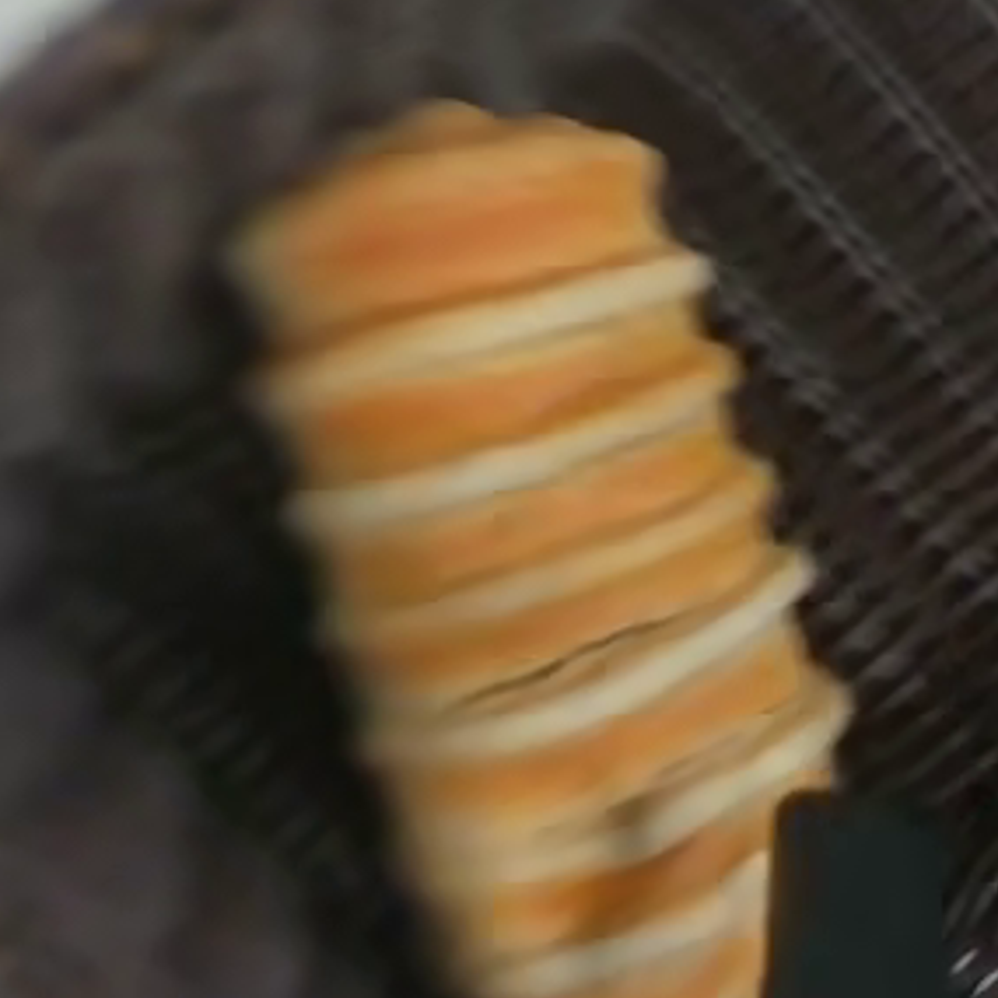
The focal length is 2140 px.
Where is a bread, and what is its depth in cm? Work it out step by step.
Position in the image: (558, 593)
Edges: (363, 719), (808, 571)
Span in the image = √((808 - 363)² + (719 - 571)²) = 469 px
Physical span ≈ 6.5 cm
Depth = focal length · physical span / span in the image = 2140 · 6.5 / 469 = 29.7 cm
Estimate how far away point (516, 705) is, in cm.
27.2
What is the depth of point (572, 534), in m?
0.271
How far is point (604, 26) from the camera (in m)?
0.336
